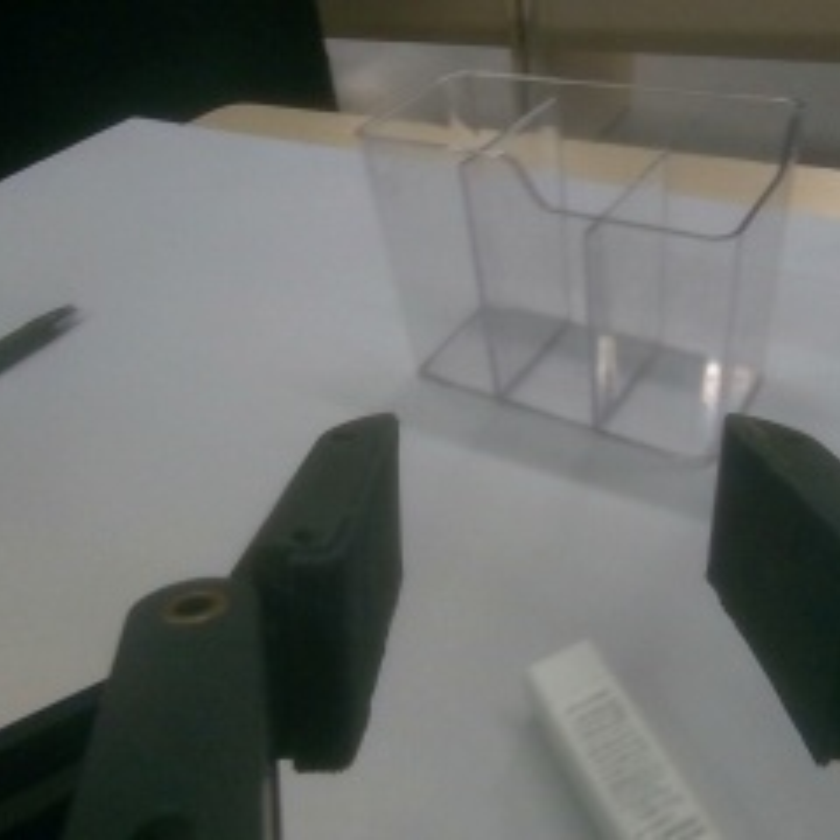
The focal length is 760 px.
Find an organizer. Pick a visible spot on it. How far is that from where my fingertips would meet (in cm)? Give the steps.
Where the fingertips would meet: at (549, 464), depth ~ 11.2 cm
Organizer: at (596, 306), depth ~ 23.7 cm
Ahead = object depth - fingertip depth = 23.7 - 11.2 = 12.5 cm
Right of the fingertips ~ 2.5 cm
Down from the fingertips ~ -4.2 cm
Total distance = sqrt(ahead**2 + right**2 + down**2) = sqrt(12.5**2 + 2.5**2 + (-4.2)**2) = 13.4 cm
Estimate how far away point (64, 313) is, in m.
0.38
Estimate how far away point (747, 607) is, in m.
0.09
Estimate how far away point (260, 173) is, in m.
0.49
